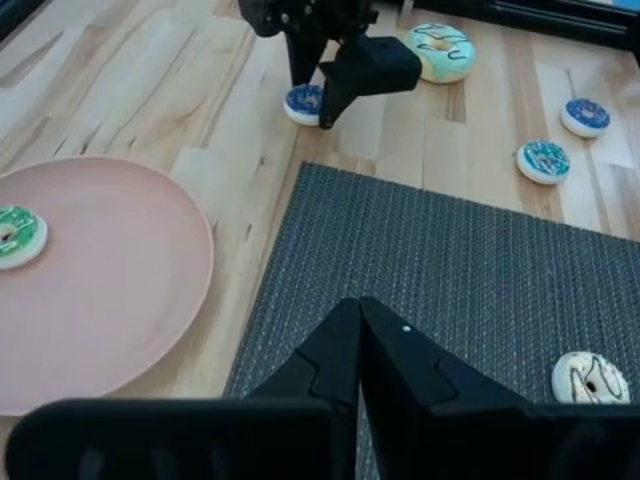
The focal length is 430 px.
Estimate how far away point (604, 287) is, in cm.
35.3
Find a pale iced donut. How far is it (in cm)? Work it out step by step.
Position in the image: (590, 382)
Edges: (552, 378), (623, 378)
Size in pixels = 623 - 552 = 71 px
Real size ~ 4.8 cm
Distance from the camera = focal length * real size / size in pixels = 430 * 4.8 / 71 = 29.1 cm
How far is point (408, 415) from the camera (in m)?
0.065
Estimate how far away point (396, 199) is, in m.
0.381
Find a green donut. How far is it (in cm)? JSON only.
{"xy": [0, 234], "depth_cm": 29.6}
